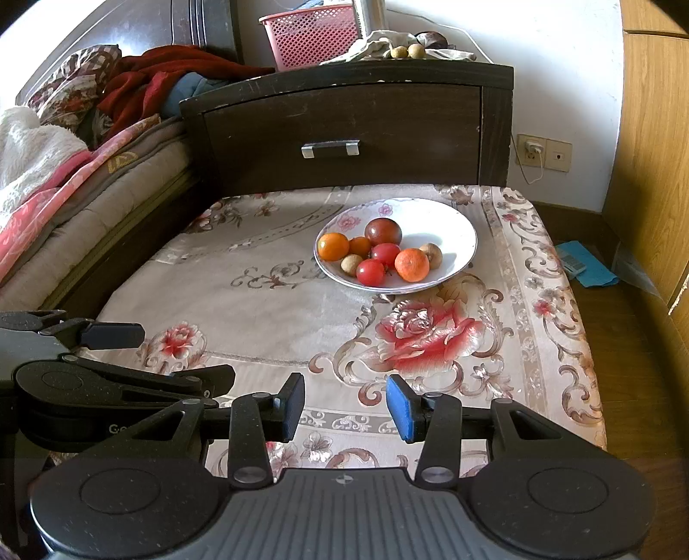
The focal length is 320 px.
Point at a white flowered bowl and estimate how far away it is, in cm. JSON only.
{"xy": [452, 228], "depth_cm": 36.4}
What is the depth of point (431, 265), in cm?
33.0
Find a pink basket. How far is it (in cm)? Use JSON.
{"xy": [310, 34], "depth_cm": 48.4}
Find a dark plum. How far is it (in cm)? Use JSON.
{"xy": [383, 231], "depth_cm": 34.8}
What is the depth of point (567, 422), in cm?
19.4
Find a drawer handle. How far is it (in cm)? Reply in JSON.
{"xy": [330, 147], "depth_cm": 44.8}
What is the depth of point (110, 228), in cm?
38.5
